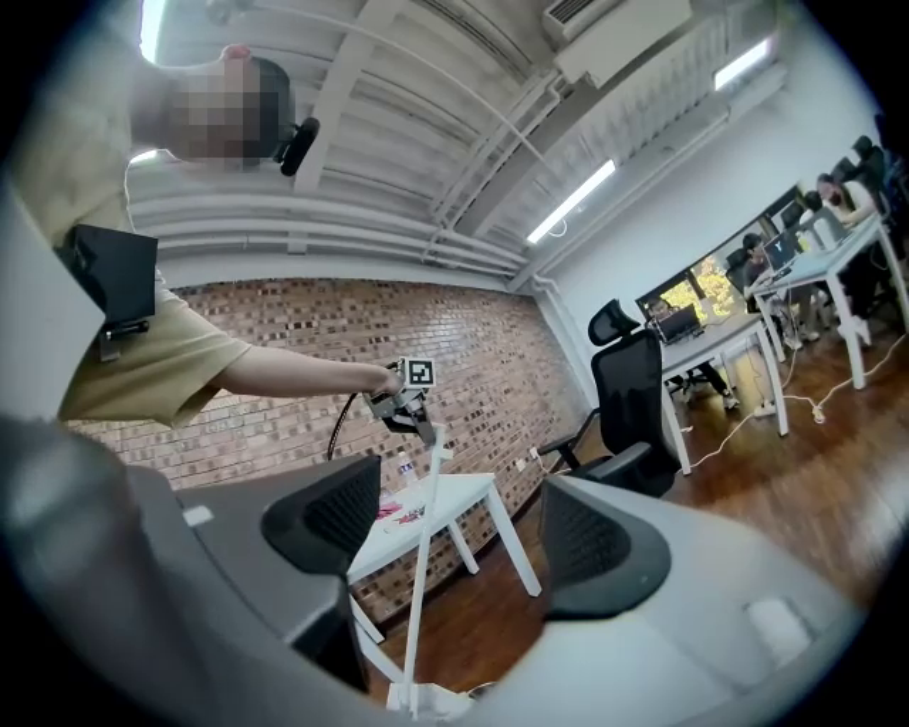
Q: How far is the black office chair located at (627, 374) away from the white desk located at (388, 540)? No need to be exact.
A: approximately 117 cm
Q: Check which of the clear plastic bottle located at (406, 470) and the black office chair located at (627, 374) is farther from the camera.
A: the clear plastic bottle
